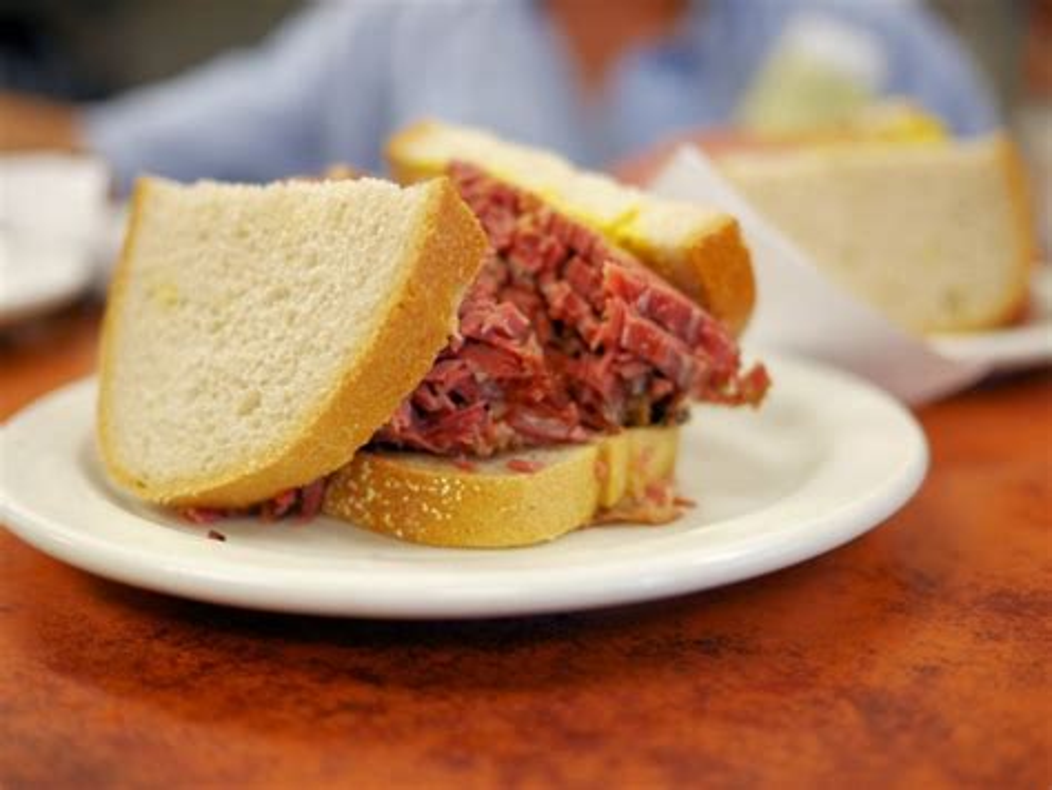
From where the camera is, is the napkin the more distant one compared to the sandwich in background at (x=895, y=211)? Write 1 for yes and 0 for no.
=> 0
What's the camera depth reading for the sandwich at (x=418, y=342)?
=> 47.3 cm
Order the point at (x=158, y=371) and the point at (x=629, y=589) by distance to the camera: which is closest?
=> The point at (x=629, y=589)
Checking: how far is the white bread slice at (x=271, y=327) from my camera right now?
=> 49.4 cm
Is the point at (x=766, y=598) out past 30 cm from the camera? Write 1 for yes and 0 for no.
=> 1
Distance of the point at (x=205, y=289) from the lens?
=> 52.0 cm
